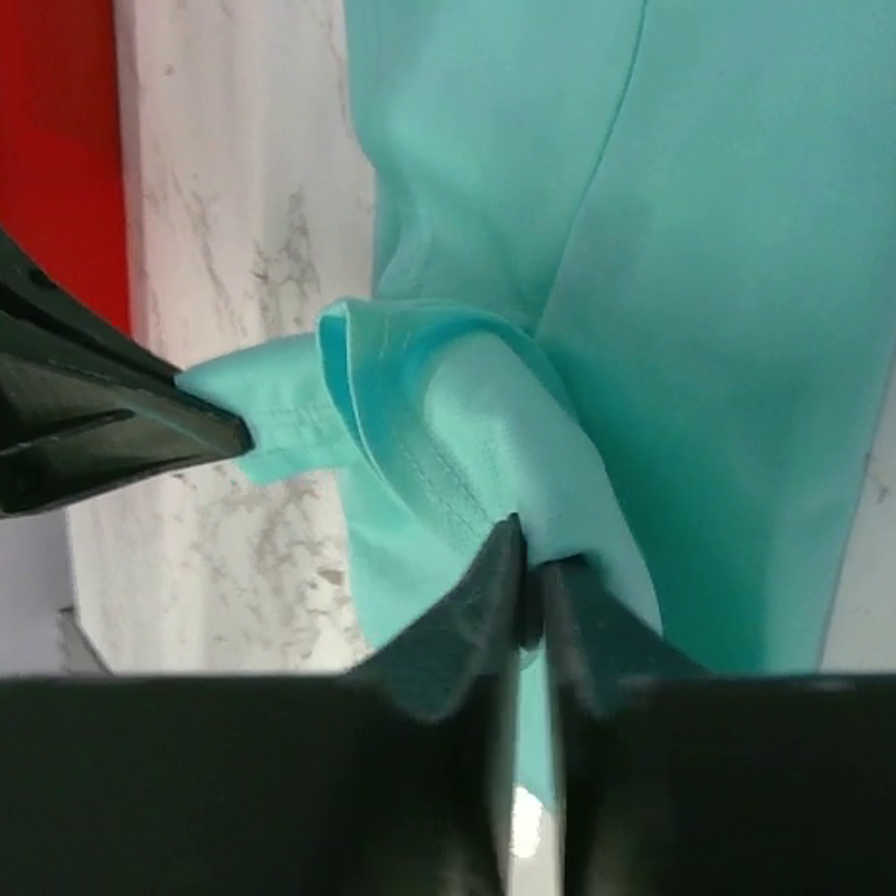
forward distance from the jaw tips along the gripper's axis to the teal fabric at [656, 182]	102 millimetres
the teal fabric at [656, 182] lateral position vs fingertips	Right 34 millimetres
